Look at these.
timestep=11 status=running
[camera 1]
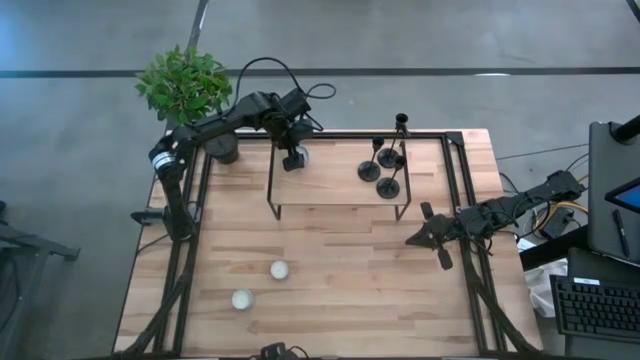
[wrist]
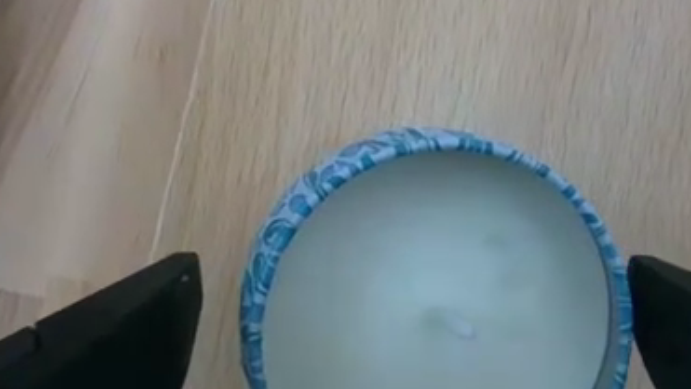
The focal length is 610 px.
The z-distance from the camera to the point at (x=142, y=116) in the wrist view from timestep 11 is 259 millimeters.
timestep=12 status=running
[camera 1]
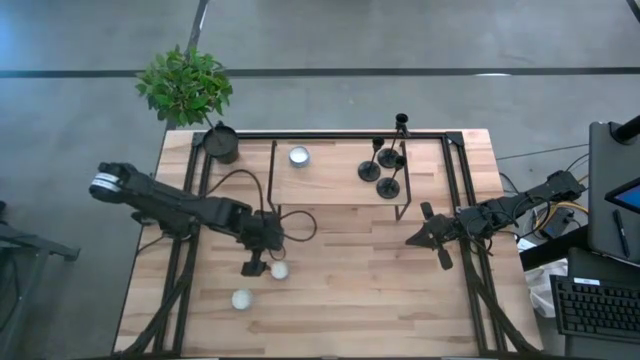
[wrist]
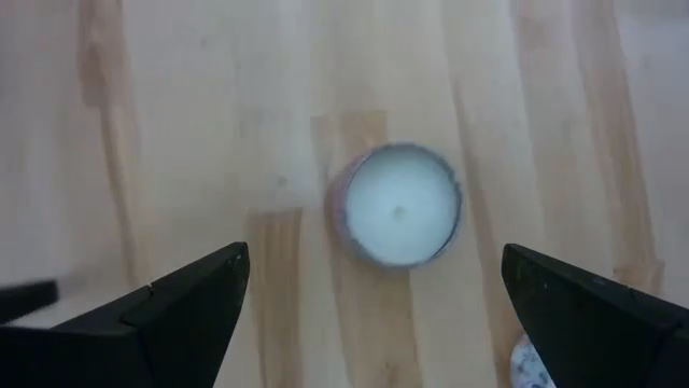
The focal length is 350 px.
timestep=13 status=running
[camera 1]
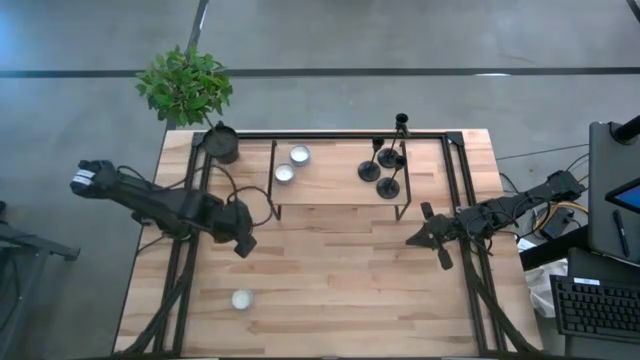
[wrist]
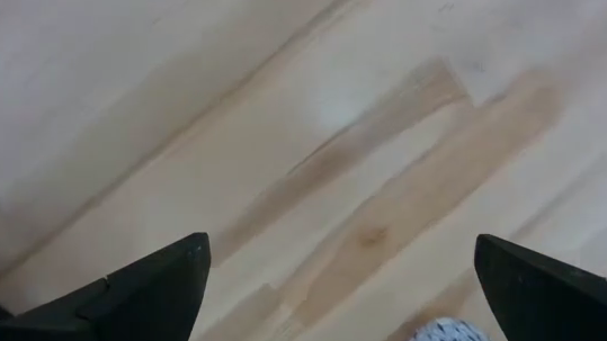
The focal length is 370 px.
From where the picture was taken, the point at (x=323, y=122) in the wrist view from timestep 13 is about 209 millimeters away.
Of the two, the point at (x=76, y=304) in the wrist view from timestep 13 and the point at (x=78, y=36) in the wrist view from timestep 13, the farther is the point at (x=78, y=36) in the wrist view from timestep 13.
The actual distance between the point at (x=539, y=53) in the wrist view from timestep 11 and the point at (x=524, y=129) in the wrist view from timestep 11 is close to 16 millimeters.
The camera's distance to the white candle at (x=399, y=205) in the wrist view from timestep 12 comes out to 159 millimeters.
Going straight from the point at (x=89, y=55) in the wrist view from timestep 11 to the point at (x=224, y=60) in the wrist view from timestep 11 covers 164 millimeters.
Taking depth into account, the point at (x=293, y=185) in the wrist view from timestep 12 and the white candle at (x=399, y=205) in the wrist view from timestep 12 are 59 millimeters apart.
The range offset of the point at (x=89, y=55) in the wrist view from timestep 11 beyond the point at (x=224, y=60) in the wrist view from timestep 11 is 136 millimeters.
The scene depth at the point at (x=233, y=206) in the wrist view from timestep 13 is 208 millimeters.
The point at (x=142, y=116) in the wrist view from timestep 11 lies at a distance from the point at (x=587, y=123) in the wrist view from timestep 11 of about 192 millimeters.
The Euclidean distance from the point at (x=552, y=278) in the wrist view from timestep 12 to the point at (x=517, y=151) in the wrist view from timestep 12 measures 143 millimeters.
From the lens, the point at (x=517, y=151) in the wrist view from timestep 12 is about 208 millimeters away.
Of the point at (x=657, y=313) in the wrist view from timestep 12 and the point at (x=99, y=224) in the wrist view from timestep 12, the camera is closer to the point at (x=657, y=313) in the wrist view from timestep 12.
